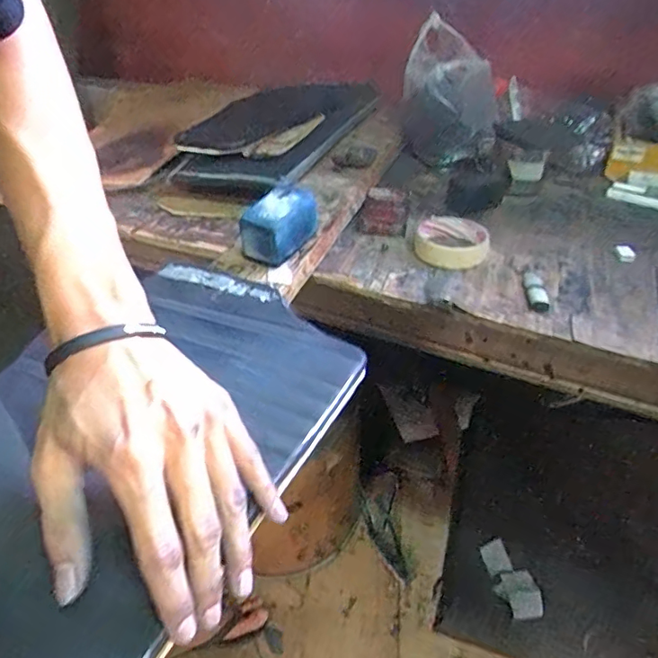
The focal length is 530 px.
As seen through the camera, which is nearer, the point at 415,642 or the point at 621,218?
the point at 621,218

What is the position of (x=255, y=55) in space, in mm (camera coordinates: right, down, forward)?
(-140, -523, 1017)

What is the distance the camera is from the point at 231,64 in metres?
1.056

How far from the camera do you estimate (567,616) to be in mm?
1047

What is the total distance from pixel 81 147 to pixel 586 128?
2.204 ft

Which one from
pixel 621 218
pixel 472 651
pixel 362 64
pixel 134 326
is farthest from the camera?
pixel 472 651

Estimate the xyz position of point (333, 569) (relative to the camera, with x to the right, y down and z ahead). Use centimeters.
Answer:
(1.1, 53.0, 117.4)

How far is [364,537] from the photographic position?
48.05 inches

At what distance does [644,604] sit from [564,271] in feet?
2.622

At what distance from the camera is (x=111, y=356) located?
276 millimetres

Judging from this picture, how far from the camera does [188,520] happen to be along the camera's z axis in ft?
0.839

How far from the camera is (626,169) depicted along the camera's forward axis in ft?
2.565

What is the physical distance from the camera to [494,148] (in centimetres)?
77.0

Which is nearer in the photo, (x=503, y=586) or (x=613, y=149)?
(x=613, y=149)

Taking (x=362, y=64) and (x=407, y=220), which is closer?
(x=407, y=220)

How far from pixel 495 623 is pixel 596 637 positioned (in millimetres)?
183

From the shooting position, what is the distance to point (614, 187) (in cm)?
74.1

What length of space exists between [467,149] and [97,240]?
0.632 meters

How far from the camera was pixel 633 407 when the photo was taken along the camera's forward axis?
0.544m

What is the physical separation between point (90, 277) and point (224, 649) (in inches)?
39.29

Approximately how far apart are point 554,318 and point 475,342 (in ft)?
0.269

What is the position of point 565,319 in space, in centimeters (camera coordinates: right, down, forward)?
(23.2, -0.9, 52.0)

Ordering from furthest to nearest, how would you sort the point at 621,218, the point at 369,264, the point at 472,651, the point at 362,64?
1. the point at 472,651
2. the point at 362,64
3. the point at 621,218
4. the point at 369,264
